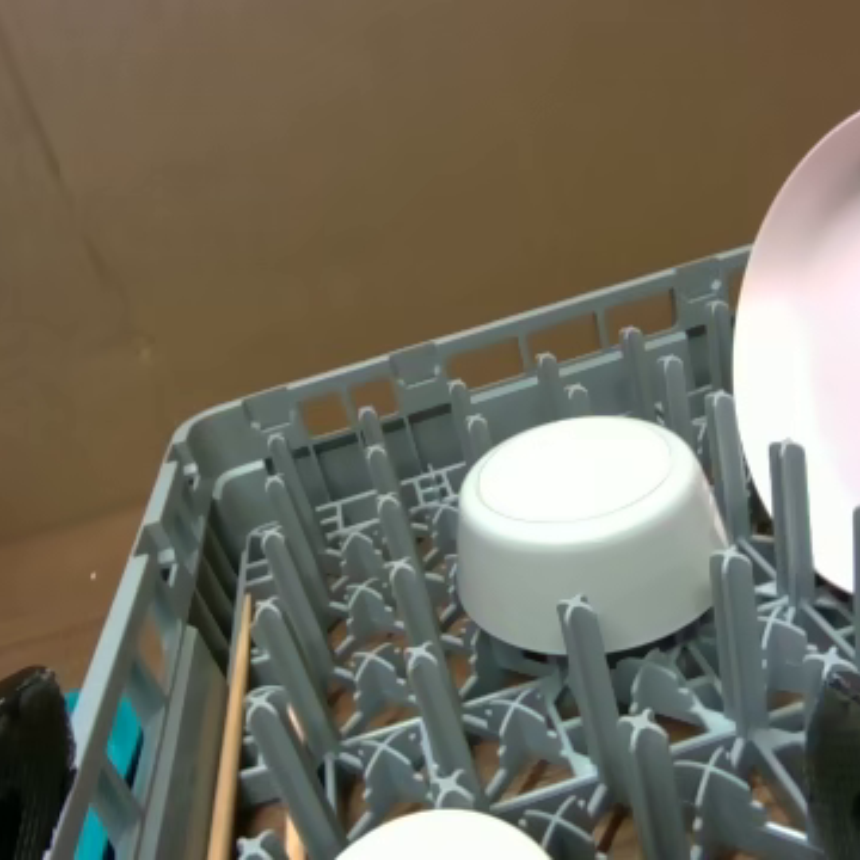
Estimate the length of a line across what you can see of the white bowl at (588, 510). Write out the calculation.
Real size ≈ 10.1 cm
Edges: (459, 536), (725, 536)
Size in pixels = 725 − 459 = 266 px
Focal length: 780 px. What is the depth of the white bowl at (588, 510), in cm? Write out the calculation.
Distance = focal length × real size ÷ size in pixels = 780 × 10.1 ÷ 266 = 29.6 cm
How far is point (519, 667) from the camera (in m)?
0.336
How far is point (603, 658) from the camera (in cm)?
25.6
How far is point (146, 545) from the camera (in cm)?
34.3
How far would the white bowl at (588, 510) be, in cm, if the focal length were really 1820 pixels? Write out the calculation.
Distance = focal length × real size ÷ size in pixels = 1820 × 10.1 ÷ 266 = 69.1 cm
